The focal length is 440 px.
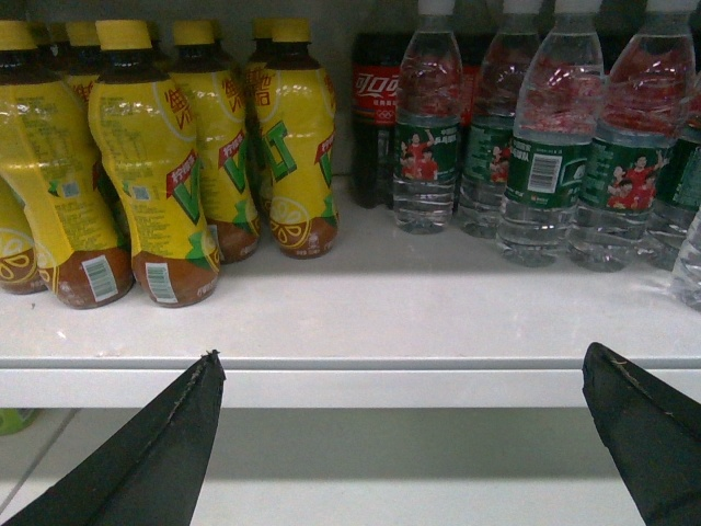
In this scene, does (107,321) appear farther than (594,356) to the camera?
Yes

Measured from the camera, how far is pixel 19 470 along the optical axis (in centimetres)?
52.1

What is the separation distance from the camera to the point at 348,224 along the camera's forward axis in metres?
0.505

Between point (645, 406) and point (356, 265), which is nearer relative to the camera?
point (645, 406)

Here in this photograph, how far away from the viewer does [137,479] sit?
2.57 inches

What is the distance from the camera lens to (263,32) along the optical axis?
363mm

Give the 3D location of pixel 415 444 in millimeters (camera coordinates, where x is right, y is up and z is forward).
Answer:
(71, -214, 548)

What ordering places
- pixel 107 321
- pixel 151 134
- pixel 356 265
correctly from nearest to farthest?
1. pixel 151 134
2. pixel 107 321
3. pixel 356 265

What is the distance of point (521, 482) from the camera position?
0.502m

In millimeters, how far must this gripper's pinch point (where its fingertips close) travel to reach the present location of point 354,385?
216

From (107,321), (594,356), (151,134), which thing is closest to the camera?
(594,356)

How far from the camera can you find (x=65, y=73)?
0.337 meters

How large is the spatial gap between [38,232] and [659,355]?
0.463m

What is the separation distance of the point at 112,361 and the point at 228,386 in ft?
0.278

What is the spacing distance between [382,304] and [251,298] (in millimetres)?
112

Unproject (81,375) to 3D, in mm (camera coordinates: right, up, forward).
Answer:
(-194, -71, 306)

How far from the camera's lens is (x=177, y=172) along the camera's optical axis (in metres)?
0.311

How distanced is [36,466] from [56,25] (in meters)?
0.487

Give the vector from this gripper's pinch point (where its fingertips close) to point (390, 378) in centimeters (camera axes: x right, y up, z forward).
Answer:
(1.3, -5.1, 20.6)

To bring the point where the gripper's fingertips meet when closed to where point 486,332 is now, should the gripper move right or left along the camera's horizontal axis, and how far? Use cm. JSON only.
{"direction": "right", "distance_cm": 8.9}

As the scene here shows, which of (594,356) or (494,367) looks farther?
(494,367)

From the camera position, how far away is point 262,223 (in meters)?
0.454

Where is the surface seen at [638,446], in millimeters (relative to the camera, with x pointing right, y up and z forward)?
(54, -33, 84)

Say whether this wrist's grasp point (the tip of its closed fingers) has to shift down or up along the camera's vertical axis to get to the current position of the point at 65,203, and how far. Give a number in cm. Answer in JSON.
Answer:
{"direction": "up", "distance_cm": 7.4}

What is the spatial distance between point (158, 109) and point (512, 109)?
0.977 ft

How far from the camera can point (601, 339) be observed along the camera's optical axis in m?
0.328

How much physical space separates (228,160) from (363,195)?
7.82 inches
